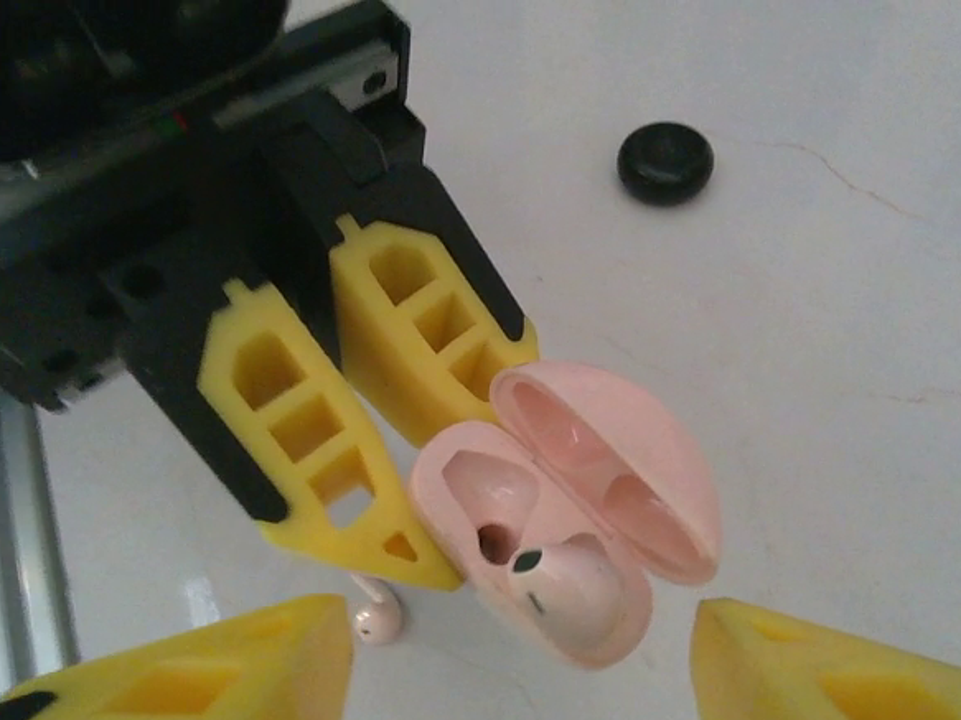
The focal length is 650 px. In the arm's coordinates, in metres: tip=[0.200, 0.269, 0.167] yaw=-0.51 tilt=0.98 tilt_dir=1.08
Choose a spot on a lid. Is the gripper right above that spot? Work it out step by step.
Lid: at (599, 432)
Spot straight below the gripper: (522, 634)
Gap right in the picture ≈ 0.012 m
Gap up in the picture ≈ 0.026 m
Picture right, in the arm's axes = (cos(yaw), sin(yaw)) = (cos(-0.51), sin(-0.51)) = (0.873, -0.488)
Picture up, in the arm's axes = (-sin(yaw), cos(yaw)) = (0.488, 0.873)
Move = gap right × picture right + gap up × picture up = 0.012 × (0.873, -0.488) + 0.026 × (0.488, 0.873) = (0.023, 0.017) m
Target = tip + move = (0.200, 0.269) + (0.023, 0.017) = (0.223, 0.286) m
Distance to move = √(0.023² + 0.017²) = 0.029 m
Lined up (within 0.02 m)? 0.029 ≥ 0.02, so no
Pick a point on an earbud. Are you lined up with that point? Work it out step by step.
Earbud: at (378, 621)
Spot straight below the gripper: (522, 634)
Gap right in the picture ≈ -0.058 m
Gap up in the picture ≈ 0.027 m
Picture right, in the arm's axes = (cos(yaw), sin(yaw)) = (cos(-0.51), sin(-0.51)) = (0.873, -0.488)
Picture up, in the arm's axes = (-sin(yaw), cos(yaw)) = (0.488, 0.873)
Move = gap right × picture right + gap up × picture up = -0.058 × (0.873, -0.488) + 0.027 × (0.488, 0.873) = (-0.037, 0.052) m
Target = tip + move = (0.200, 0.269) + (-0.037, 0.052) = (0.163, 0.321) m
Distance to move = √((-0.037)² + 0.052²) = 0.064 m
Lined up (within 0.02 m)? 0.064 ≥ 0.02, so no
